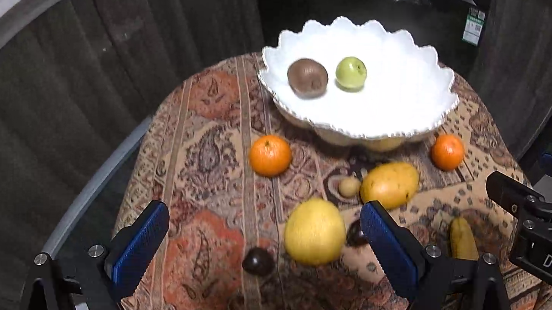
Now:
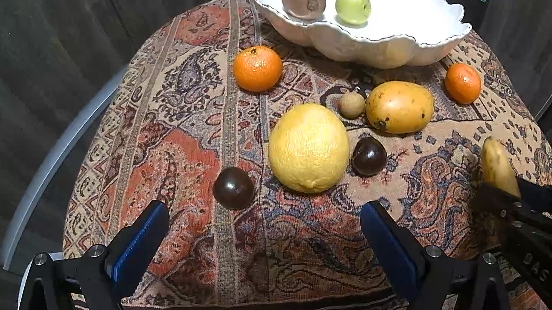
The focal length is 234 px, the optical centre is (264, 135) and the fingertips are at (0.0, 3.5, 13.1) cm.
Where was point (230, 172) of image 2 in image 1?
[255, 251]
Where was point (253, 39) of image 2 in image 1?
[263, 117]
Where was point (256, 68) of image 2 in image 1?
[269, 159]
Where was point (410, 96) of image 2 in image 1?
[397, 182]
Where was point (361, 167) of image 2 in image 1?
[354, 242]
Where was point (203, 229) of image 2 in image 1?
[235, 291]
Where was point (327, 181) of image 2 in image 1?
[328, 258]
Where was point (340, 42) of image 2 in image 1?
[340, 138]
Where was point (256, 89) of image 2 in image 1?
[269, 174]
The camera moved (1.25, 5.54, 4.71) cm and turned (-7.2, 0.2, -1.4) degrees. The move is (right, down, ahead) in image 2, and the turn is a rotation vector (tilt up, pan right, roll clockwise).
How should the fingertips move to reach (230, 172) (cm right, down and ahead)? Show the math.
Same point in image 1: (255, 251)
Lens distortion: too large to triangulate
Estimated depth ≈ 15.8 cm
Right of the camera = (x − centre x) × depth ÷ focal length = (230 − 264) × 15.8 ÷ 234 = -2.3 cm
Down from the camera = (y − centre y) × depth ÷ focal length = (172 − 135) × 15.8 ÷ 234 = 2.5 cm
From the fingertips = (right, down, depth) − fingertips = (-2.3, 2.5, 15.8) − (0.0, 3.5, 13.1) = (-2.3, -1.0, 2.7) cm
Between the fingers? no
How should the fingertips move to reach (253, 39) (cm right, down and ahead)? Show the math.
Same point in image 1: (263, 117)
Lens distortion: too large to triangulate
Estimated depth ≈ 28.1 cm
Right of the camera ≈ -1.4 cm
Down from the camera ≈ -12.4 cm
From the fingertips = (right, down, depth) − fingertips = (-1.4, -12.4, 28.1) − (0.0, 3.5, 13.1) = (-1.4, -15.9, 15.0) cm
Between the fingers? no
